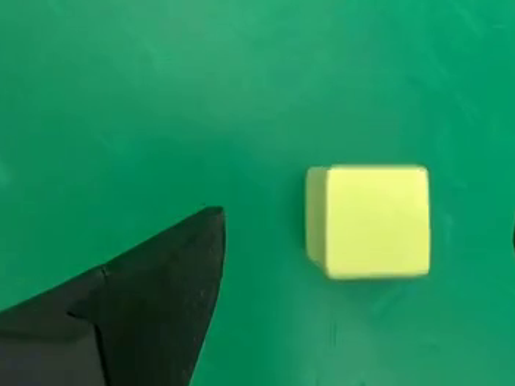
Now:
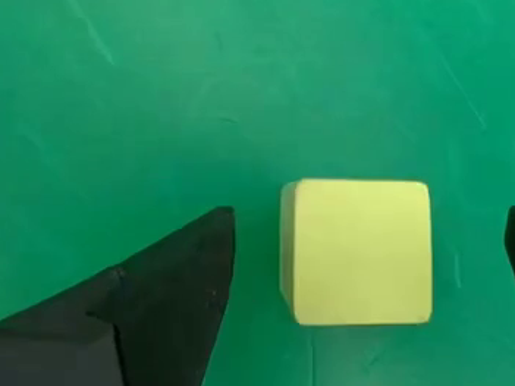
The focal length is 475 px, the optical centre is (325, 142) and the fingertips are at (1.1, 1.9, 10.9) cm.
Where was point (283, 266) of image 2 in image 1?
[305, 235]
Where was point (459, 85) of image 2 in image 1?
[453, 84]
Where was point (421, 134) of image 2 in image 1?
[420, 126]
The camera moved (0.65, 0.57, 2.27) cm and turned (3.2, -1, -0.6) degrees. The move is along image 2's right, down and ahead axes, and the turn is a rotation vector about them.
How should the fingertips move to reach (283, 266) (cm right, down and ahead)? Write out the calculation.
Match in image 1: (305, 235)
Lens distortion: small
With the camera's turn undone = (305, 235) rotated by (-3.2, 1, 0.6) degrees = (312, 263)
Shift in x = 312 - 283 = 29 px
Pixels from centre = 312 - 325 = -13 px
Depth = (focal length * move right - pixels from centre * move ahead) / shift = (475 * 0.65 - (-13) * 2.27) / 29 = (308.75 - (-29.51)) / 29 = 338.26 / 29 = 11.7 cm
Right of the camera = (x - centre x) * depth / focal length = (283 - 325) * 11.7 / 475 = -1.0 cm
Down from the camera = (y - centre y) * depth / focal length = (266 - 142) * 11.7 / 475 = 3.1 cm
Offset = (right, down, depth) - fingertips = (-1.0, 3.1, 11.7) - (1.1, 1.9, 10.9) = (-2.1, 1.2, 0.8) cm
Between the fingers? maybe
